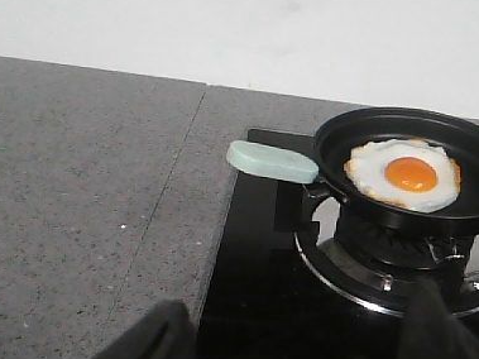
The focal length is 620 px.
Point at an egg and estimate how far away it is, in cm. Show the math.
Location: (408, 173)
Opposite edges: (350, 155), (458, 187)
Size in the image = sqrt((458 - 350)^2 + (187 - 155)^2) = 113 px
Actual size ≈ 8.6 cm
Distance = focal length * actual size / size in the image = 620 * 8.6 / 113 = 47.2 cm
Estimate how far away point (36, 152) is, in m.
0.57
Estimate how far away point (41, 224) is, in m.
0.49
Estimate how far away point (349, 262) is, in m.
0.47
